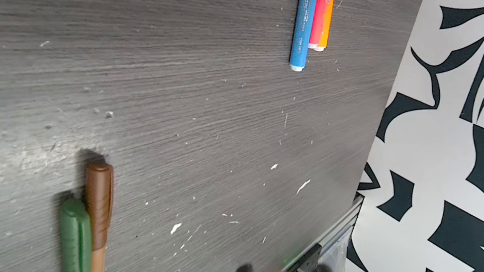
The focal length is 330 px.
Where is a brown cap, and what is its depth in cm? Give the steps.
Position in the image: (97, 170)
Opposite edges: (96, 249), (99, 161)
Size in the image = √((99 - 96)² + (249 - 161)²) = 88 px
Physical size ≈ 5.7 cm
Depth = focal length · physical size / size in the image = 330 · 5.7 / 88 = 21.4 cm
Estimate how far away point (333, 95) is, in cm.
45.4
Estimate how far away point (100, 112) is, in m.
0.196
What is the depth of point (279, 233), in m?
0.478
